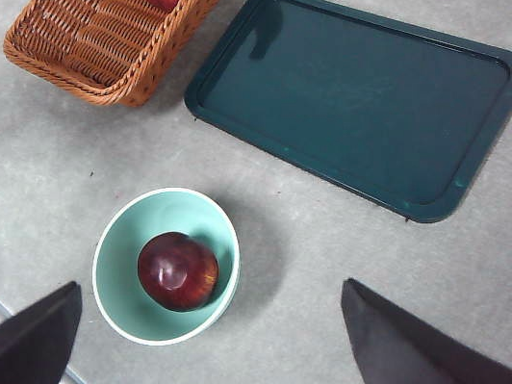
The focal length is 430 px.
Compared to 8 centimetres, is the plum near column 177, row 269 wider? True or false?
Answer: False
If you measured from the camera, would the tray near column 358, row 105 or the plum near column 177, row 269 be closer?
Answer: The plum
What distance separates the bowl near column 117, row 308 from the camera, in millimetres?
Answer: Roughly 352 millimetres
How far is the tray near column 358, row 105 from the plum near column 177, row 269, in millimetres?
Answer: Roughly 213 millimetres
